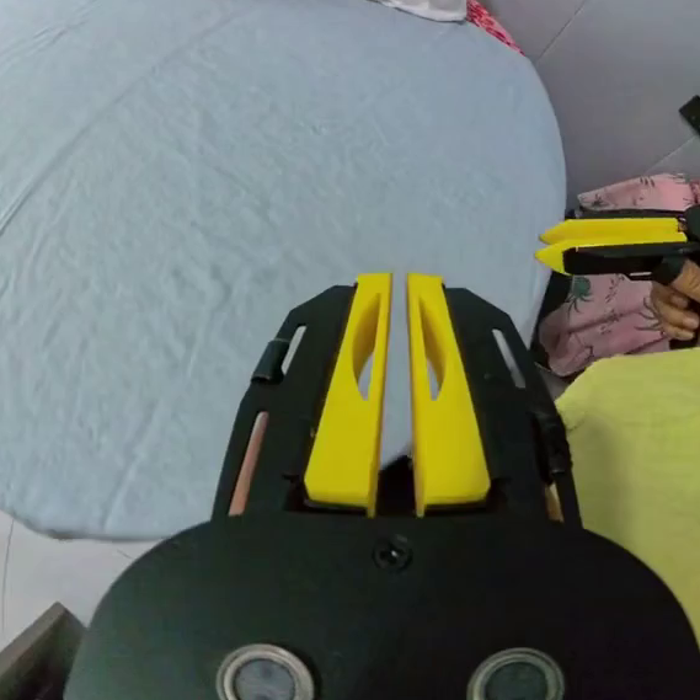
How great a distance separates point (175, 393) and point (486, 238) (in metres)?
0.508

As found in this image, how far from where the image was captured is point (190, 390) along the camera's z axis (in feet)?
1.260

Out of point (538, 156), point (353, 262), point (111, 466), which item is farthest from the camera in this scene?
point (538, 156)

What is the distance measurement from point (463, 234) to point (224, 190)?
370mm

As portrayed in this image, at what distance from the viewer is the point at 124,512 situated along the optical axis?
13.41 inches

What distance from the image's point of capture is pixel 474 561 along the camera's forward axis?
0.051 m

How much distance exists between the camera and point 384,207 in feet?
1.581

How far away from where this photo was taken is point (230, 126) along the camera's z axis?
0.451 meters

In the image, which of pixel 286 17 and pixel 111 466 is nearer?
pixel 111 466

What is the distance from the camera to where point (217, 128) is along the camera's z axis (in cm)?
44.6

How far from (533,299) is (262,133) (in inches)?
20.40

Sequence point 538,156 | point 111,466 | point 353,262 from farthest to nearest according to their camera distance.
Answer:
point 538,156 > point 353,262 > point 111,466

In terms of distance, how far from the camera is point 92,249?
0.380m

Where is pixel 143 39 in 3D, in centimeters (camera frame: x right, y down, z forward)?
(-42.2, -54.8, 41.9)

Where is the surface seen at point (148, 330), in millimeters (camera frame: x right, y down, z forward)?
(-243, -15, 385)

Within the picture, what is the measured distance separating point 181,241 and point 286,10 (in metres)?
0.605

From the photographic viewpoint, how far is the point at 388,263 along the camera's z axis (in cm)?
46.4

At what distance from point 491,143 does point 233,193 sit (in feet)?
1.686

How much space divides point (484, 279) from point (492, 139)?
0.338 m

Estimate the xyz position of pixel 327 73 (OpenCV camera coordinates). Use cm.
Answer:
(-5.7, -50.6, 51.2)

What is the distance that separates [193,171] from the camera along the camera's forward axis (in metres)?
0.428

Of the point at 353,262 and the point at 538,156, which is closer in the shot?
the point at 353,262

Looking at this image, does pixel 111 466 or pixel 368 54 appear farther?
pixel 368 54
